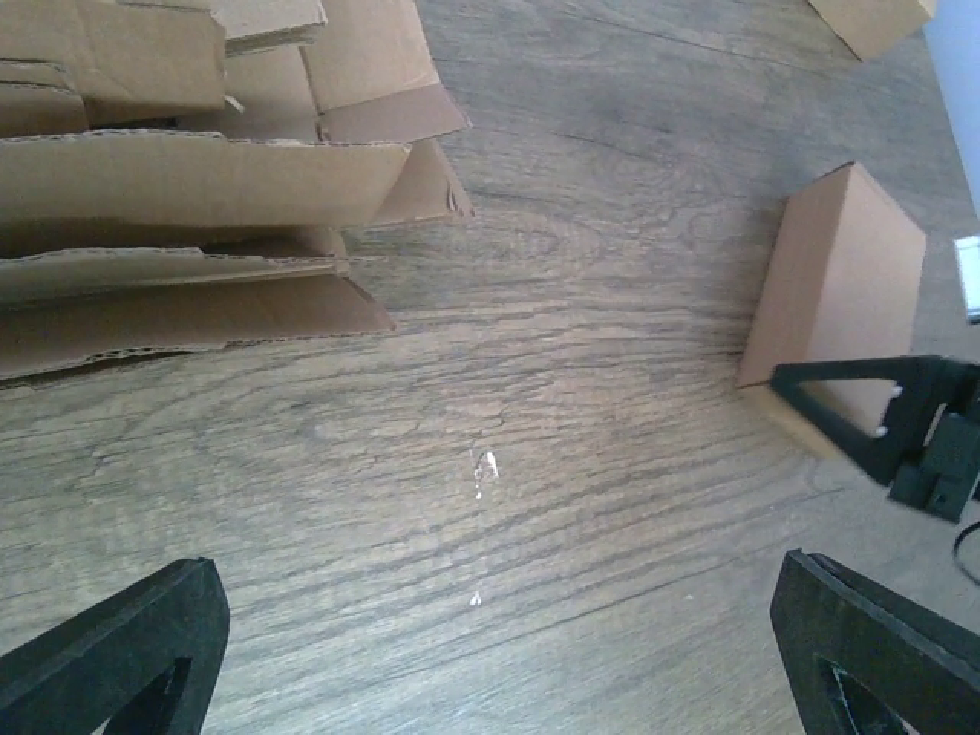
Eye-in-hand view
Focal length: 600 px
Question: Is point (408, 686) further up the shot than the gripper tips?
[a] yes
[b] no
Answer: b

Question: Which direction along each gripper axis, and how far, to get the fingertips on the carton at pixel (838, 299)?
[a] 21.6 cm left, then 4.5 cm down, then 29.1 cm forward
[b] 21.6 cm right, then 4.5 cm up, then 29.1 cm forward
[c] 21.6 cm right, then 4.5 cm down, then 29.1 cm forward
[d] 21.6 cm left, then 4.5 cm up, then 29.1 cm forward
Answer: c

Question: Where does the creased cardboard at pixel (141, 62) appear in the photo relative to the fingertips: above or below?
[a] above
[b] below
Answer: a

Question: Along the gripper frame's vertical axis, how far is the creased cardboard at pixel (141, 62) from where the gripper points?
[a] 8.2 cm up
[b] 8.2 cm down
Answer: a

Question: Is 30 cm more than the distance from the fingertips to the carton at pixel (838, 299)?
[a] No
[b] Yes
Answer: a

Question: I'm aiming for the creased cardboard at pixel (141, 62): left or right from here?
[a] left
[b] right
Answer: a

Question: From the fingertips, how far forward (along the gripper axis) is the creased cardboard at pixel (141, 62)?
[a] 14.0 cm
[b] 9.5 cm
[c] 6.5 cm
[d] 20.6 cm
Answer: a

